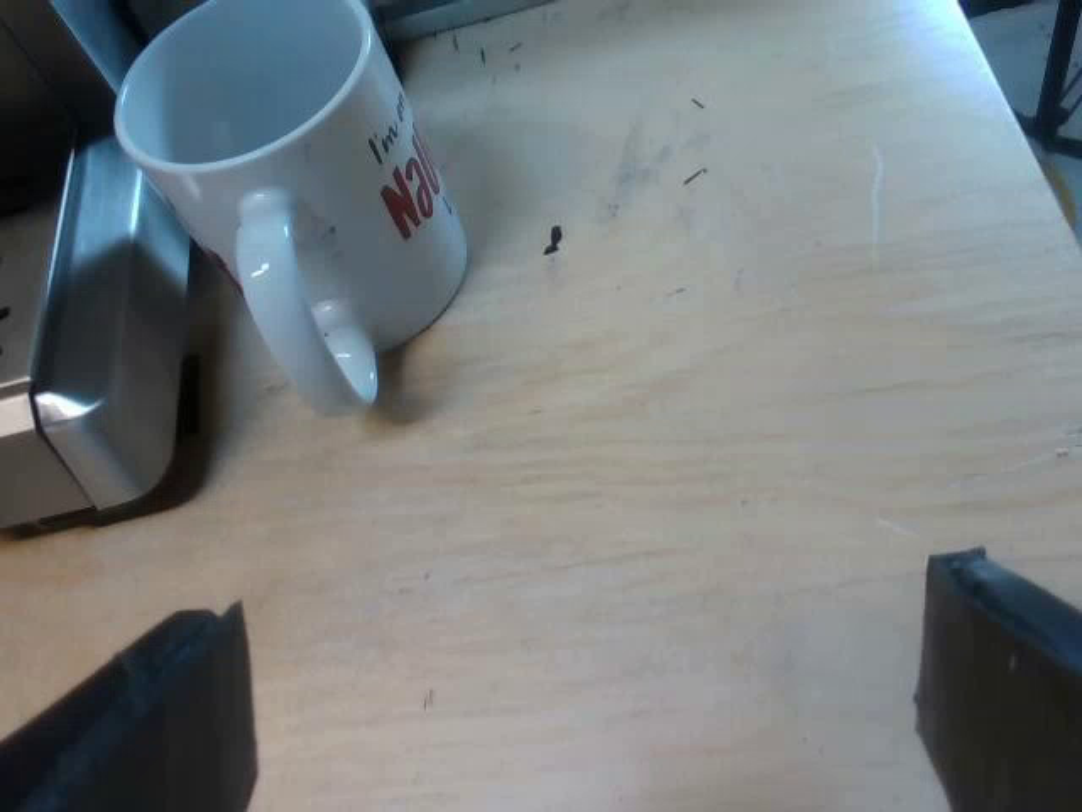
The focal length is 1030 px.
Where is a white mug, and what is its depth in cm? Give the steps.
Location: (288, 186)
Opposite edges: (214, 255), (411, 112)
Size in the image = √((411 − 214)² + (255 − 112)²) = 243 px
Actual size ≈ 7.4 cm
Depth = focal length × actual size ÷ size in the image = 1030 × 7.4 ÷ 243 = 31.4 cm
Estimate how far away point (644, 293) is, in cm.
34.5
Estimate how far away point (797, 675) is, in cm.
26.7
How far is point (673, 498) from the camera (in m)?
0.302
